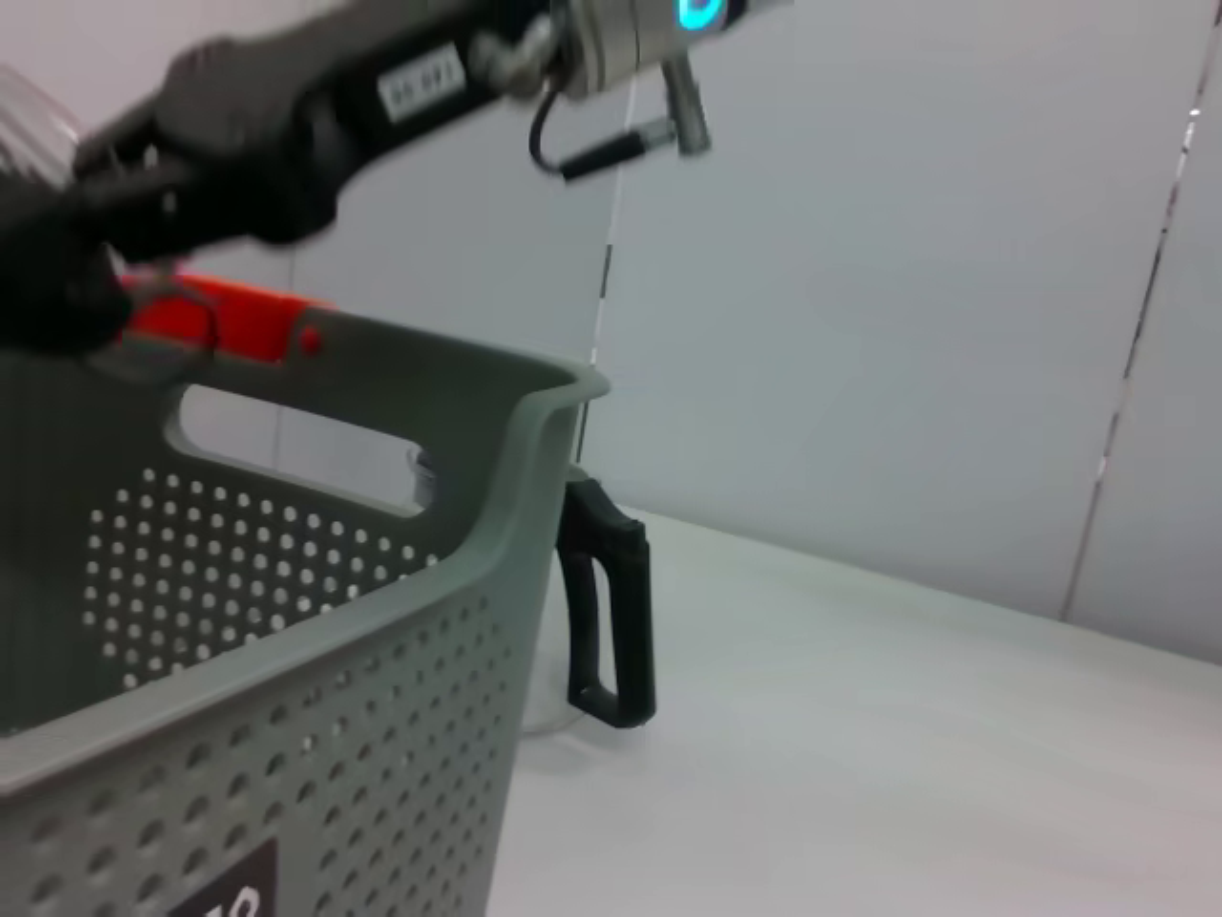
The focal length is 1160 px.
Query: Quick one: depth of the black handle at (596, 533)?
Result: 49.0 centimetres.
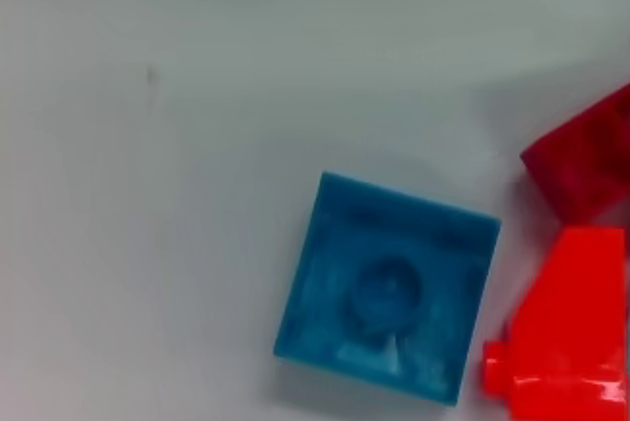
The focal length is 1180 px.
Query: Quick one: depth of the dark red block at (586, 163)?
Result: 19.9 centimetres.
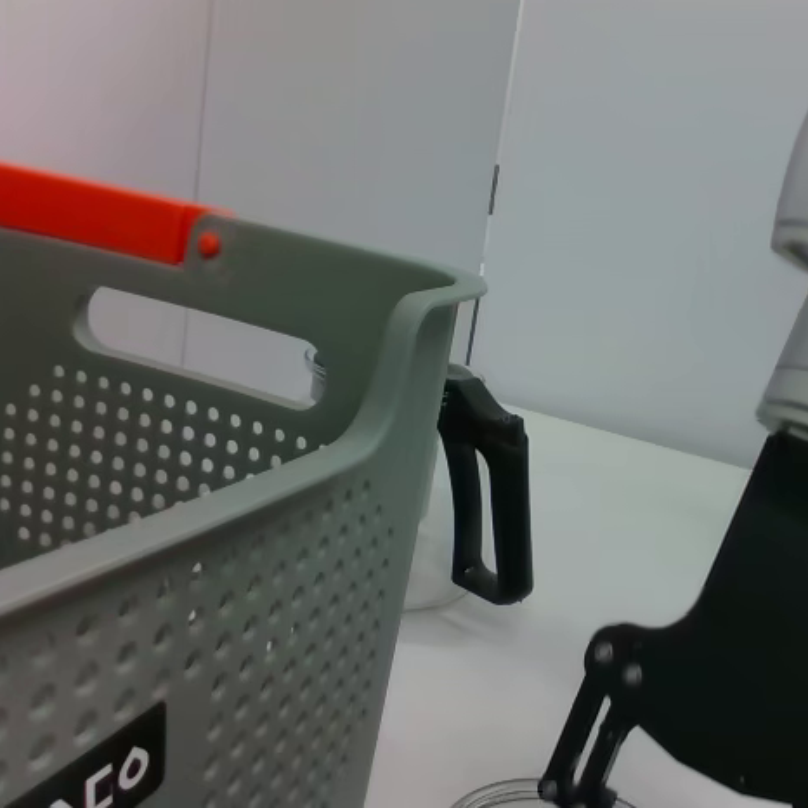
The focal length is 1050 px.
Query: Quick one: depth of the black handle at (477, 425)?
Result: 48.7 centimetres.
